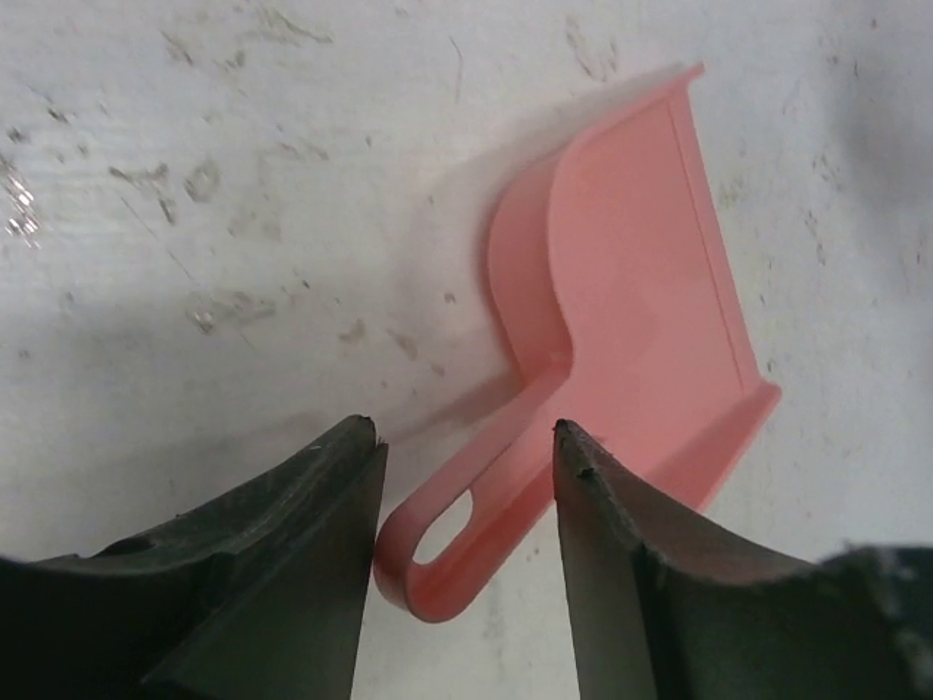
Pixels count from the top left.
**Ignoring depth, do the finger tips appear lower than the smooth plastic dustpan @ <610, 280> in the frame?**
Yes.

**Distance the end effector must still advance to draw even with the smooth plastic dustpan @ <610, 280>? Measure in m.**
The smooth plastic dustpan @ <610, 280> is 0.09m ahead.

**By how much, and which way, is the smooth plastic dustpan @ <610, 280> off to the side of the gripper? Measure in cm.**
Just about 5cm right.

